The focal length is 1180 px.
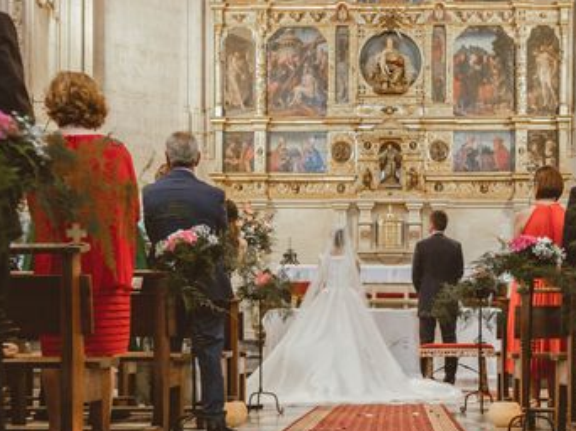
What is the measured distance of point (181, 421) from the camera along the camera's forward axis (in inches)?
263

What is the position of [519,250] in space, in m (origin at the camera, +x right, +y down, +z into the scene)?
(1.37, 0.20, 6.90)

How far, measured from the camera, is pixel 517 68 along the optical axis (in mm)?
18780

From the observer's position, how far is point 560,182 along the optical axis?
760cm

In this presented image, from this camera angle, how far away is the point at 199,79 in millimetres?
19435

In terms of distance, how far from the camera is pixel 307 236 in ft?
61.7

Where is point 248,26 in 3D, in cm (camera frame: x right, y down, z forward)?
(-63, -305, 1926)

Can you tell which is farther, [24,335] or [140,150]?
[140,150]

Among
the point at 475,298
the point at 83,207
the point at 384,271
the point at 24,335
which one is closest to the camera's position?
the point at 83,207

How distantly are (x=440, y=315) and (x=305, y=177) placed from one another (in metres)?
10.2

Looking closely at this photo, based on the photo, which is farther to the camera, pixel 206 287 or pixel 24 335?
pixel 206 287

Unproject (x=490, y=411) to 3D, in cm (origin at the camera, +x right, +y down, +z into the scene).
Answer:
(131, 127, 753)

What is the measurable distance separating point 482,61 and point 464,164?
1704mm

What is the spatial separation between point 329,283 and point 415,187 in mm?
7545

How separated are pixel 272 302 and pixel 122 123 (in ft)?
33.0

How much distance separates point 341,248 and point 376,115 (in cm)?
769

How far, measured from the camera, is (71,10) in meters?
17.8

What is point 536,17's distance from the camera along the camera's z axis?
18694 mm

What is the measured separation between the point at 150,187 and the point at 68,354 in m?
2.47

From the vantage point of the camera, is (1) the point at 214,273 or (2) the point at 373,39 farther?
(2) the point at 373,39

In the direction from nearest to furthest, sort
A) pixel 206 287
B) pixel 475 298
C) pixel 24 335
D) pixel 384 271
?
pixel 24 335, pixel 206 287, pixel 475 298, pixel 384 271

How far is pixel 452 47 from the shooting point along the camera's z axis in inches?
744

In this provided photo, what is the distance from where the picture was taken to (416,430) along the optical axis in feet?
25.0
